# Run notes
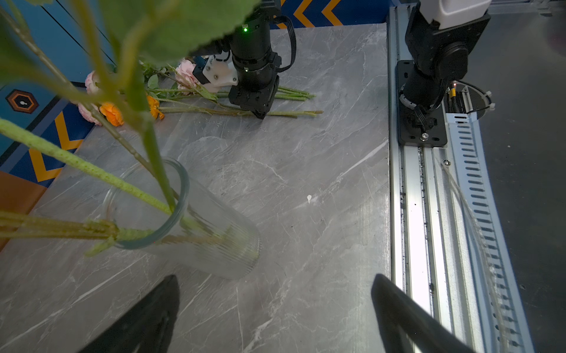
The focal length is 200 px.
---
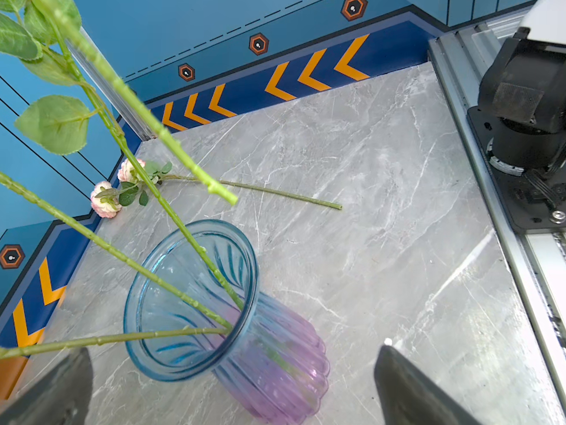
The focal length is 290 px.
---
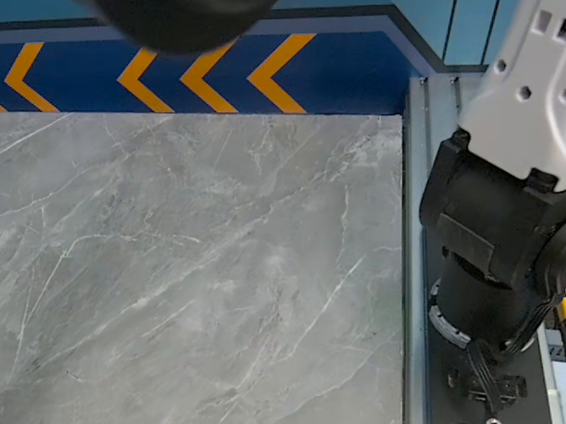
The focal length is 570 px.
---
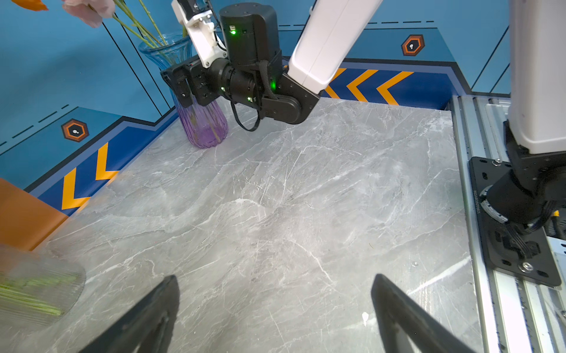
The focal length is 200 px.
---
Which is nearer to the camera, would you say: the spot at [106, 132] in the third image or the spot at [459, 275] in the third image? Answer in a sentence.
Of the spot at [106, 132] in the third image and the spot at [459, 275] in the third image, the one in front from the camera's view is the spot at [459, 275] in the third image.
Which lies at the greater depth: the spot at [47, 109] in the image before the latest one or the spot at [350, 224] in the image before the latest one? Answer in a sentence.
Out of the spot at [47, 109] in the image before the latest one and the spot at [350, 224] in the image before the latest one, the one further from the camera is the spot at [47, 109] in the image before the latest one.
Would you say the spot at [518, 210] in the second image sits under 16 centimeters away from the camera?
no
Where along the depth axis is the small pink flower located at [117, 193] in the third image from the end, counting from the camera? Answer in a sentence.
Seen from the camera, the small pink flower located at [117, 193] in the third image from the end lies at a depth of 61.6 centimeters.
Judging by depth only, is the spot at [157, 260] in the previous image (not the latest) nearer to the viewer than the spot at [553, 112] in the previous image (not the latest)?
no
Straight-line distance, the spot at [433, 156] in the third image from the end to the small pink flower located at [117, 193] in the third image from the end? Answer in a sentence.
The small pink flower located at [117, 193] in the third image from the end lies at a distance from the spot at [433, 156] in the third image from the end of about 61.4 centimeters.
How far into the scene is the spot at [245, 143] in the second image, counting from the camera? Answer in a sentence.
The camera depth at the spot at [245, 143] in the second image is 61.6 centimeters.
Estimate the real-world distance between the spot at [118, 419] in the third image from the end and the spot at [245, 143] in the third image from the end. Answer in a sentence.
The distance separating the spot at [118, 419] in the third image from the end and the spot at [245, 143] in the third image from the end is roughly 48.6 centimeters.
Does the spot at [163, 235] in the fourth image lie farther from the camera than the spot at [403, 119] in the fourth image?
no
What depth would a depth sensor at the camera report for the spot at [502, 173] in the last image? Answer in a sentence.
The spot at [502, 173] in the last image has a depth from the camera of 34.3 centimeters.
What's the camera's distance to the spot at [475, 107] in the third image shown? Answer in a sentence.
Measured from the camera, the spot at [475, 107] in the third image shown is 33.8 centimeters away.
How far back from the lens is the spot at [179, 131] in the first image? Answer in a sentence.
The estimated depth of the spot at [179, 131] in the first image from the camera is 45.7 centimeters.
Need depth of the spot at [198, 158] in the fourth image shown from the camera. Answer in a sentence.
The range from the camera to the spot at [198, 158] in the fourth image shown is 48.5 centimeters.
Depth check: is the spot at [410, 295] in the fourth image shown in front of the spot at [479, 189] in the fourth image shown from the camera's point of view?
yes
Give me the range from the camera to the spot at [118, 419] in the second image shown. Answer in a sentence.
Relative to the camera, the spot at [118, 419] in the second image shown sits at a depth of 37.2 centimeters.
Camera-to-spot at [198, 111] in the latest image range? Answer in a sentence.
Along the camera's viewing axis, the spot at [198, 111] in the latest image is 44.7 centimeters out.
